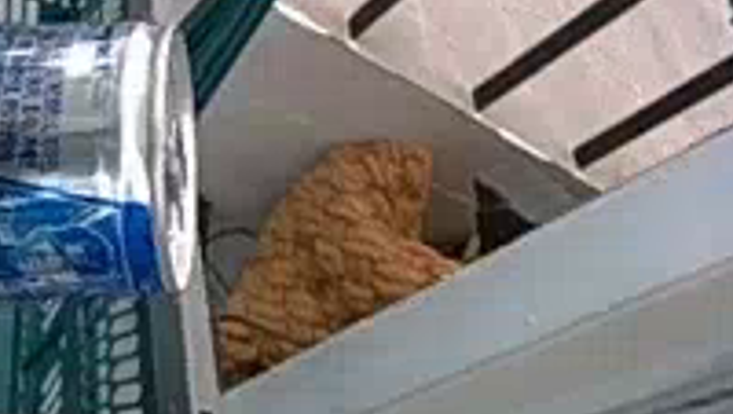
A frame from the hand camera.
Looking through the camera, the spot at (x=694, y=375) is about 319 mm away.
The image puts the spot at (x=309, y=56) at a depth of 1166 mm.
The estimated depth of the spot at (x=478, y=97) from the camera is 1350 mm.
From the viewpoint of this photo, the spot at (x=731, y=408) is 353 mm away.
The actual distance between the spot at (x=313, y=45) and the spot at (x=280, y=217) is close to 309 mm.
The camera's distance to the spot at (x=170, y=261) comes out to 138 mm.
